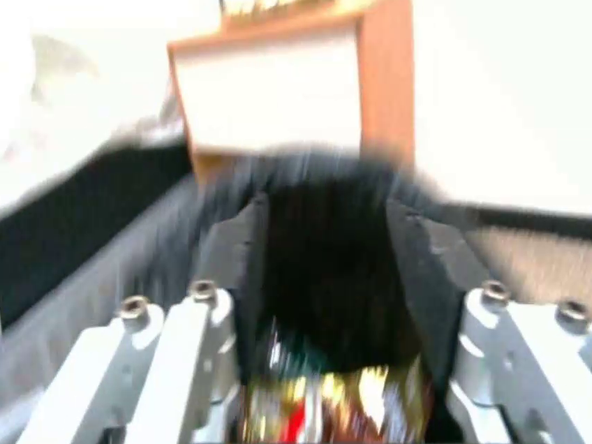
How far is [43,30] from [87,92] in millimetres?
82

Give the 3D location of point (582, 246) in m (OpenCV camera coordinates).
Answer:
(0.614, 0.039, 0.716)

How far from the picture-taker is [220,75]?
1.967 feet

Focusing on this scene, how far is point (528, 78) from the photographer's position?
2.193ft

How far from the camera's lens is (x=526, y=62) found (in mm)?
659

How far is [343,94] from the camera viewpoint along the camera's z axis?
0.52 metres

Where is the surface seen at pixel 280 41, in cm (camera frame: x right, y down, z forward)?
(-2.3, -20.7, 52.2)

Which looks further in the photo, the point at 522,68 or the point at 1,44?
the point at 522,68

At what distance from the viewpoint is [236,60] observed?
57.1 cm

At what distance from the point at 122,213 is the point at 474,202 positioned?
79.2 cm

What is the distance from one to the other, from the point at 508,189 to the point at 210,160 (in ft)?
2.20

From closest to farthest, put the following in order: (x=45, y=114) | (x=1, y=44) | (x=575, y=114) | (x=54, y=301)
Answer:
(x=1, y=44)
(x=45, y=114)
(x=54, y=301)
(x=575, y=114)

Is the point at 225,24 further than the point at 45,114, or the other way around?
the point at 225,24

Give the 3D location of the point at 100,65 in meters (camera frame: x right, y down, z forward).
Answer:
(-0.286, -0.172, 0.501)

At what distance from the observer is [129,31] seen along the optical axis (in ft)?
2.21

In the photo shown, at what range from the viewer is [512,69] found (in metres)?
0.68

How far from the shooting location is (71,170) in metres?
0.60

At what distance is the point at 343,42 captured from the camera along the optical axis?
0.48 metres

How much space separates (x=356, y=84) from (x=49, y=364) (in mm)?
584

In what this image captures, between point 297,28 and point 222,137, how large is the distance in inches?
9.22

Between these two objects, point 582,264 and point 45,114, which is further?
point 582,264

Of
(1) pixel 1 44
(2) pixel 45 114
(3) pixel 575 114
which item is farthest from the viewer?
(3) pixel 575 114

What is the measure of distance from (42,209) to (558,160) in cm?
97.5
